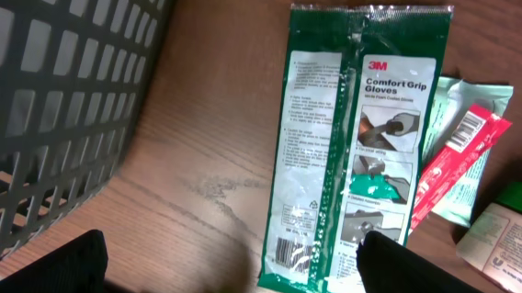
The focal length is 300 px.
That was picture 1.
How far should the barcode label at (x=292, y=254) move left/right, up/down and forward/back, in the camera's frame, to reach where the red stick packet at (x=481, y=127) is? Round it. 14 centimeters to the right, 13 centimeters up, 7 centimeters back
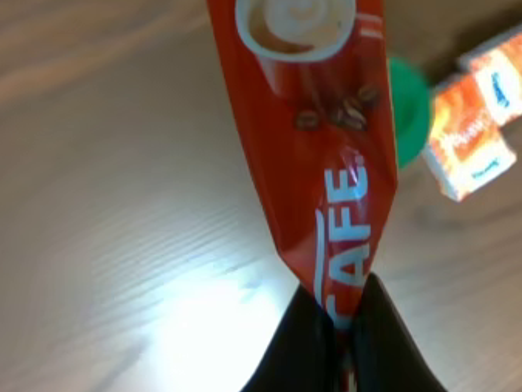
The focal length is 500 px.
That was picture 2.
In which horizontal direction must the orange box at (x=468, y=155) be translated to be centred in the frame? Left
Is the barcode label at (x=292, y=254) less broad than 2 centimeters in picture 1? No
